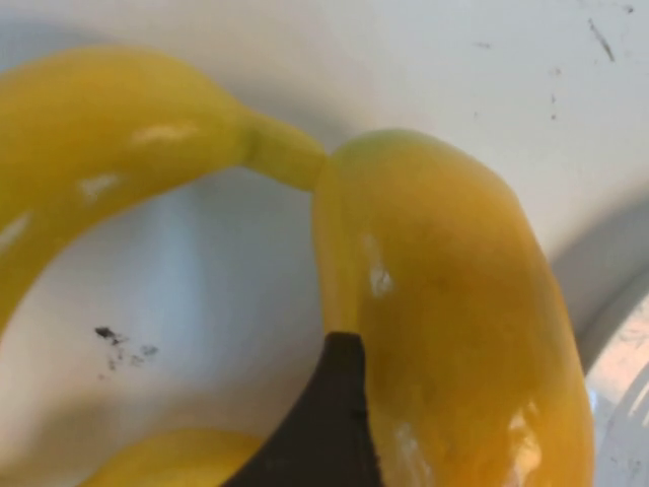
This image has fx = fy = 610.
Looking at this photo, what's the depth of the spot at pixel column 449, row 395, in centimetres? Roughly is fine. The camera is 11 cm from the spot at pixel column 449, row 395.
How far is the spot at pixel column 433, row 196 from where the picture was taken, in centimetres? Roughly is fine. The camera is 13 cm from the spot at pixel column 433, row 196.
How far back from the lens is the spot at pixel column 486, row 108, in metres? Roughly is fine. 0.18 m.
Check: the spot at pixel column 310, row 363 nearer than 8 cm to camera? No.
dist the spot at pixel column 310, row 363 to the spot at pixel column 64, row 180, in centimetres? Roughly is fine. roughly 9 cm
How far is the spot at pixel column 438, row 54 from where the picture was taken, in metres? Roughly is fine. The camera is 0.17 m from the spot at pixel column 438, row 54.
